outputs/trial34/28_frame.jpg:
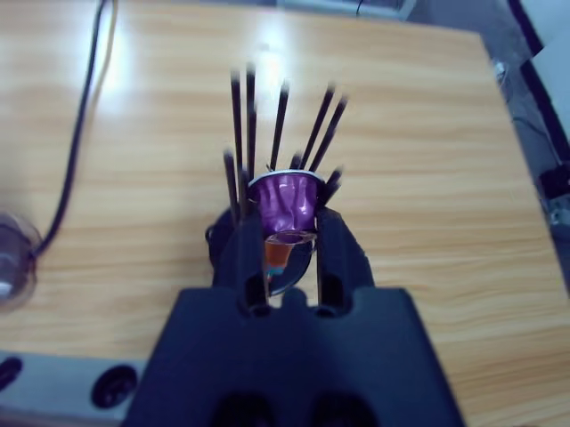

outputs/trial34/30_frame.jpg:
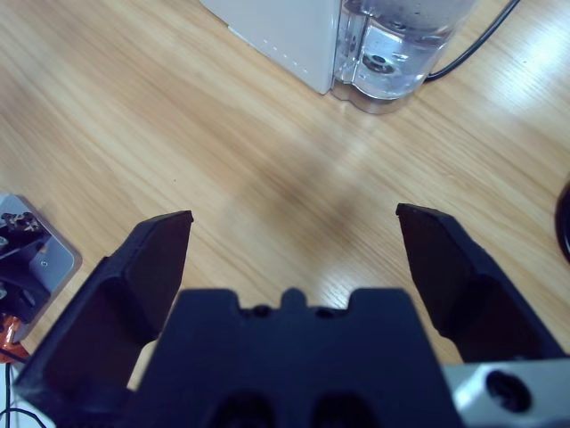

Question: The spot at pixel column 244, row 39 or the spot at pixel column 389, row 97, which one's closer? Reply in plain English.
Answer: The nearer one is the spot at pixel column 389, row 97.

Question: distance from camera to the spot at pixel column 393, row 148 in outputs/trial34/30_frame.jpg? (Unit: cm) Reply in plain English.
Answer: Somewhere near 24.7 centimeters.

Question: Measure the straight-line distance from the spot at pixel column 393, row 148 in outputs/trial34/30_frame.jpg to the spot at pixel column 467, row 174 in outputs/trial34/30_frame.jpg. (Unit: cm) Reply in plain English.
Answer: Close to 6.9 centimeters.

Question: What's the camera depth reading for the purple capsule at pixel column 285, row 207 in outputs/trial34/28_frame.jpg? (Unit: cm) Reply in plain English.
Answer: Close to 11.4 centimeters.

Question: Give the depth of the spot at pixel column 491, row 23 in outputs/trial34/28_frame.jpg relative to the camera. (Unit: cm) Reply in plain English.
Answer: The camera is 161.1 centimeters from the spot at pixel column 491, row 23 in outputs/trial34/28_frame.jpg.

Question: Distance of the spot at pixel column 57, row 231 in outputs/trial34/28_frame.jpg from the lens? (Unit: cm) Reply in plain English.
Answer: Maybe 26.4 centimeters.

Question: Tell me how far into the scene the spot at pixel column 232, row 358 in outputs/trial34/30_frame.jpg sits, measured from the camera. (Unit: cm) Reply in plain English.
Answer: 4.5 centimeters from the camera.

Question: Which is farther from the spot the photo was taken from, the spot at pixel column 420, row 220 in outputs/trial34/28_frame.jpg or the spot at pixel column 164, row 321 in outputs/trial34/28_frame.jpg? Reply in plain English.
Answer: That's the spot at pixel column 420, row 220 in outputs/trial34/28_frame.jpg.

